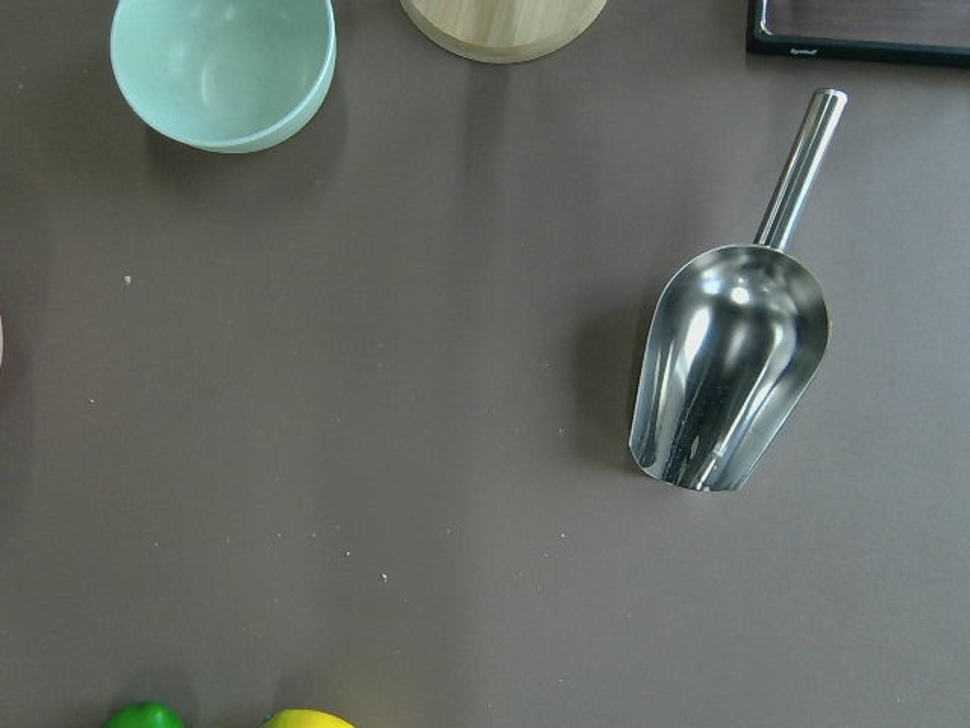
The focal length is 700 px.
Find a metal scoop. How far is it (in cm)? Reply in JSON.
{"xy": [728, 372], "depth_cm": 41.2}
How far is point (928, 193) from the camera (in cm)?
43.5
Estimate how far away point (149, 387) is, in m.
0.453
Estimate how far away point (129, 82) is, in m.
0.414
